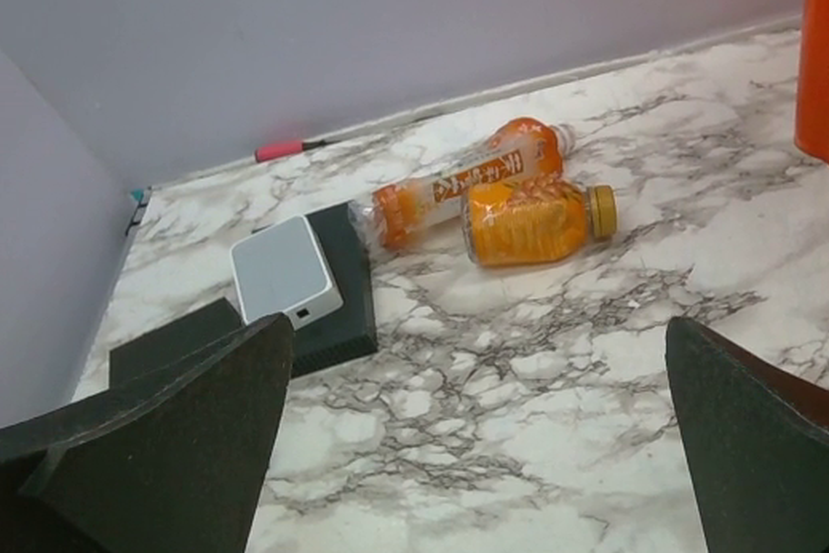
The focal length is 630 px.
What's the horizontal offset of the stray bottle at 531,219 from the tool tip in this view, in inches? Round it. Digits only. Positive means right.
1
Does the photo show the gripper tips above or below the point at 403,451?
above
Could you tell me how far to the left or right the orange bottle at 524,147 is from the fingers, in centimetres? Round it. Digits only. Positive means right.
2
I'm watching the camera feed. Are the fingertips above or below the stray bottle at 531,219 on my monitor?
below
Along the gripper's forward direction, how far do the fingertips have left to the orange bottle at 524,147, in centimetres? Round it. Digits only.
33
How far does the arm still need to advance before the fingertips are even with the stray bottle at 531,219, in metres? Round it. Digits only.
0.24
